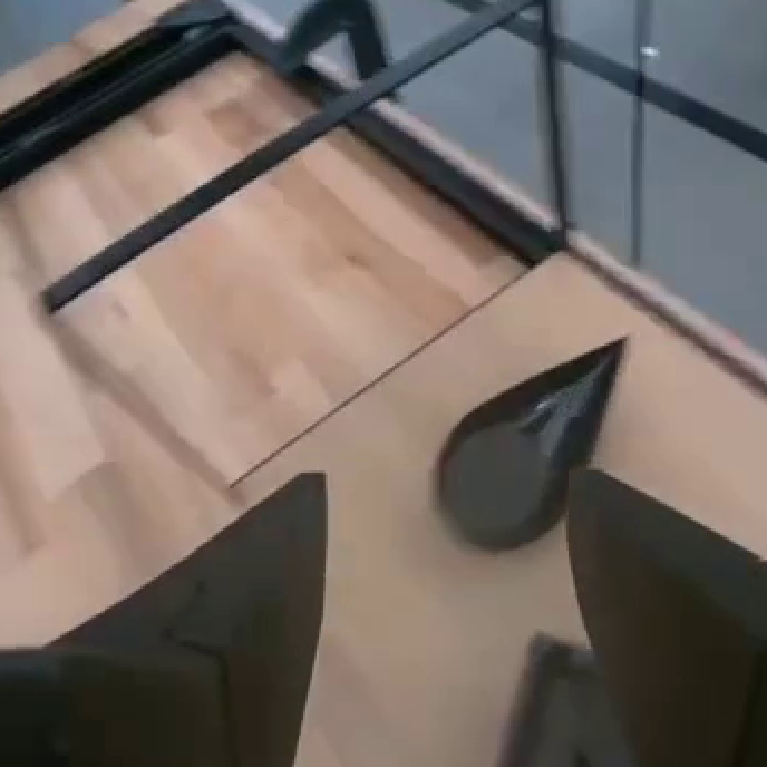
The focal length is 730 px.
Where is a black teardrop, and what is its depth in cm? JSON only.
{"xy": [525, 453], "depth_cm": 28.1}
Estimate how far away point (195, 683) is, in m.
0.05
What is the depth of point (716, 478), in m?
0.28
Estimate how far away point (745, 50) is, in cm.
173.2
